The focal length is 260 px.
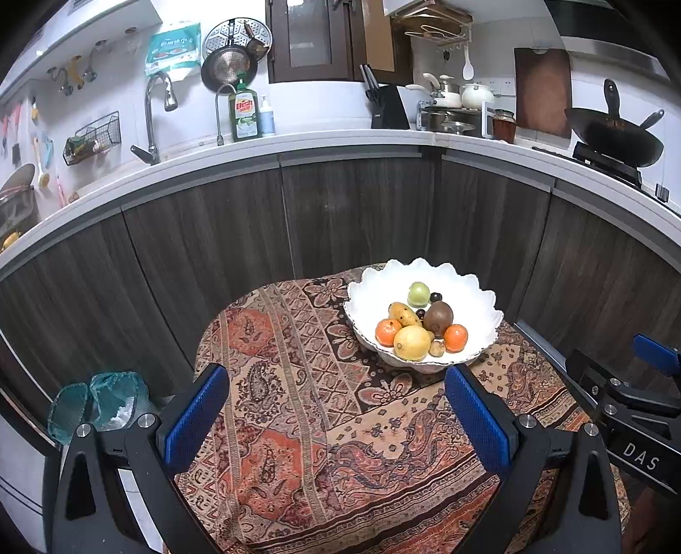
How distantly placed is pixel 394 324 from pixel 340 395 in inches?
5.72

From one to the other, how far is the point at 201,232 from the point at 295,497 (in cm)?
56.7

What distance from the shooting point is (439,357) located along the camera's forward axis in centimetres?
40.4

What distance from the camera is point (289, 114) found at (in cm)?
95.4

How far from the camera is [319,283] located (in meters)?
0.621

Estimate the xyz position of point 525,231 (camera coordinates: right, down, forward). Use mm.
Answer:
(406, -106, 469)

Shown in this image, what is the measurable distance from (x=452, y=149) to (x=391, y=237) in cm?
32.2

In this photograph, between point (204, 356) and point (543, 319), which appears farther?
point (543, 319)

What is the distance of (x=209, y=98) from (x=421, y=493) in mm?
1291

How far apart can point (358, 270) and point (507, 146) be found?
1.553ft

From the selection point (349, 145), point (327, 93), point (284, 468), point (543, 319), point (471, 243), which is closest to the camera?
point (284, 468)

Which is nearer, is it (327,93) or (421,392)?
(421,392)

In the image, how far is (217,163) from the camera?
1.587 ft

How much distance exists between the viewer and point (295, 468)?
26.0 cm

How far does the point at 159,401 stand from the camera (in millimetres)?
715

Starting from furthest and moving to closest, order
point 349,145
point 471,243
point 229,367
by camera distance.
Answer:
point 471,243 > point 349,145 > point 229,367

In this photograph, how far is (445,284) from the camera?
1.740ft

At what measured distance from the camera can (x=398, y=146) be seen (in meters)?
0.641

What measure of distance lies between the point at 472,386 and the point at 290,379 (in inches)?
13.77

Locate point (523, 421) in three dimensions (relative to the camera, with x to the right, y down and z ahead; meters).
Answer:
(0.060, 0.045, 0.060)

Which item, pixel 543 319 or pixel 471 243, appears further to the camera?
pixel 471 243

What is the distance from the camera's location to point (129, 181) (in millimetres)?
413

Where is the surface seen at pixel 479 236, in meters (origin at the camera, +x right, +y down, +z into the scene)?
(0.360, -0.108, 0.610)
